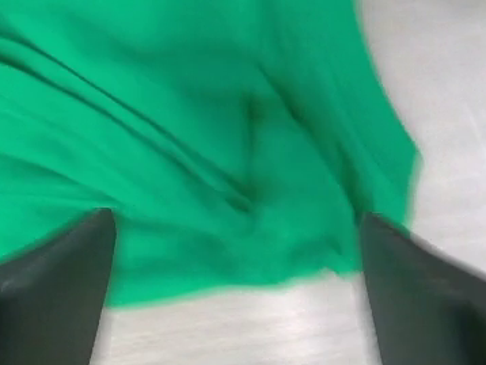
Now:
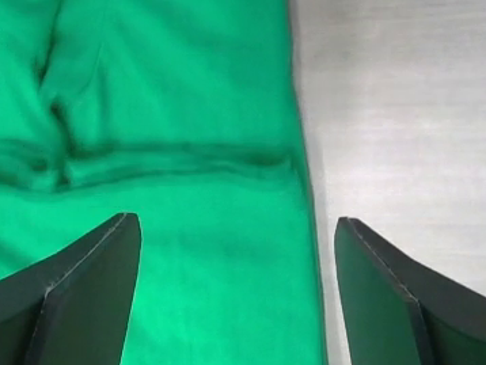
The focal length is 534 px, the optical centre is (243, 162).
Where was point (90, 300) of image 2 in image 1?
on the gripper
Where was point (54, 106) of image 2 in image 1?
out of view
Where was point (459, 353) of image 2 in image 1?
on the gripper
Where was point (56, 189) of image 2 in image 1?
out of view
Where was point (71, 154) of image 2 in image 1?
out of view
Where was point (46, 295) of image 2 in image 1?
on the gripper
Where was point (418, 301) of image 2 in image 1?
on the gripper
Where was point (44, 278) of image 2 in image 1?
on the gripper
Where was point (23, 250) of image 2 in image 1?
out of view
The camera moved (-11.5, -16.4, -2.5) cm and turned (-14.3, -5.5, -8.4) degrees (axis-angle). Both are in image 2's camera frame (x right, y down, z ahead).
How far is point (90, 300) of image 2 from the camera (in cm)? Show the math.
In image 1: it moves with the camera, so can't triangulate
Depth by eye ≈ 10.3 cm
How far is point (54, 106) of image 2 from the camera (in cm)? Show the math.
In image 1: out of view, so can't triangulate
Depth by eye ≈ 26.6 cm
